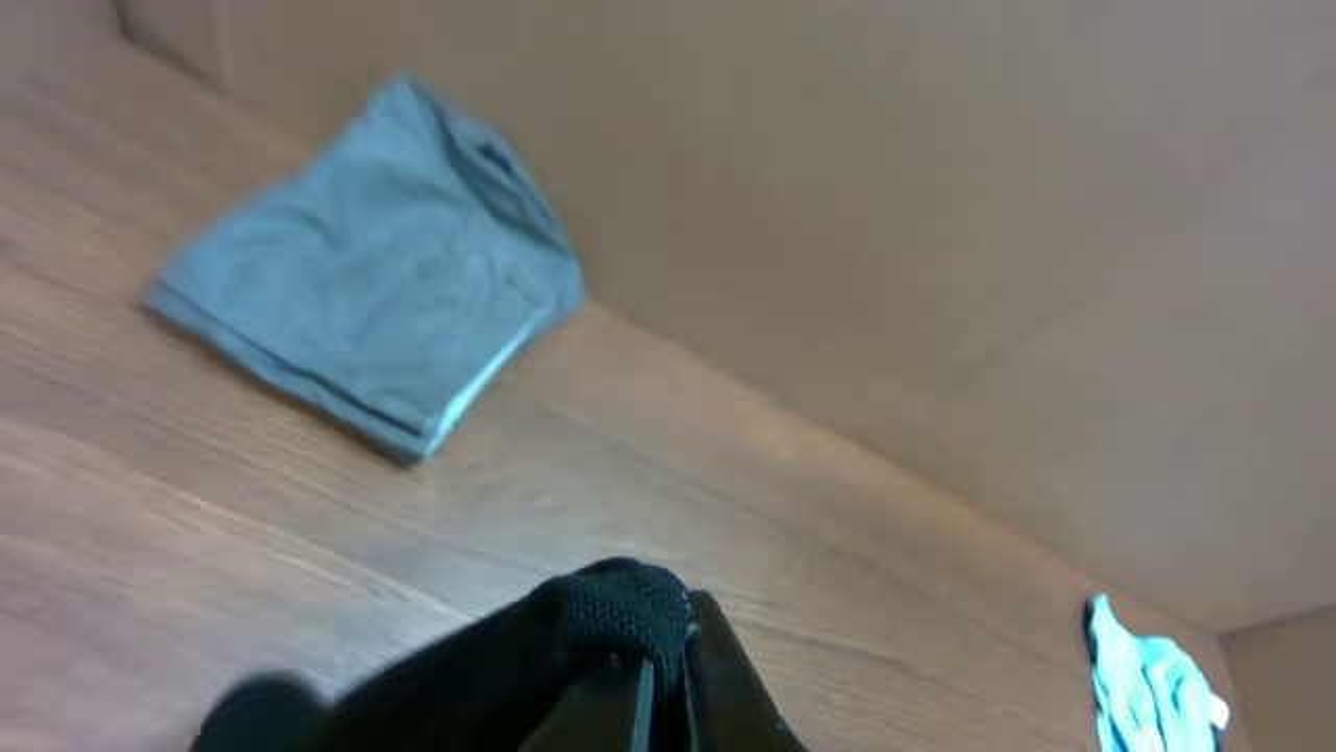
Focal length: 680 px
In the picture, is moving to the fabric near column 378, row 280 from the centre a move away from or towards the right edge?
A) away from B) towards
A
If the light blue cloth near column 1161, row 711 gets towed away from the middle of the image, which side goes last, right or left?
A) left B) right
A
